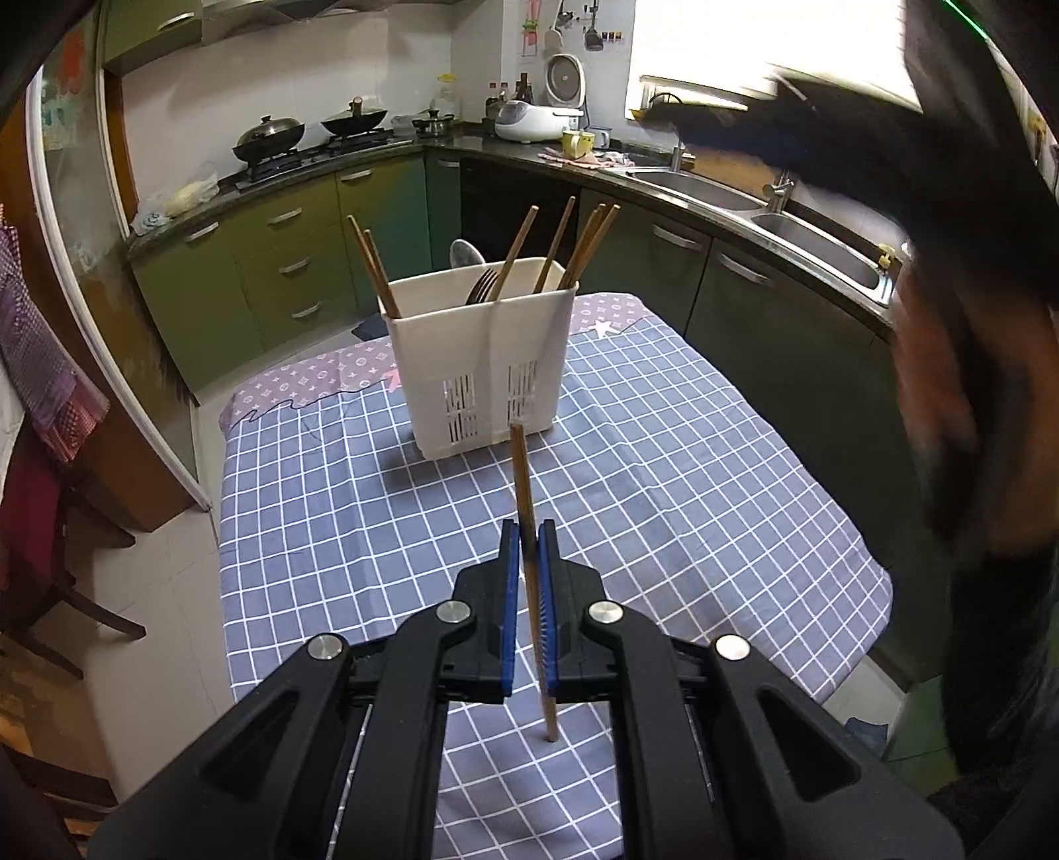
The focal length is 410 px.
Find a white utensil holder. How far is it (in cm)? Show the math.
Position in the image: (480, 368)
Endpoints: (399, 374), (568, 329)
Size in the image = √((568 - 399)² + (374 - 329)²) = 175 px
Physical size ≈ 13.6 cm
Distance = focal length · physical size / size in the image = 410 · 13.6 / 175 = 31.9 cm
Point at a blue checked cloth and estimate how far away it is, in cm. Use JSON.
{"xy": [667, 488], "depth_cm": 36.7}
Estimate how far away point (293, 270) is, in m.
1.378
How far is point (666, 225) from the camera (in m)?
0.827
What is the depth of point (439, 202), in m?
1.508
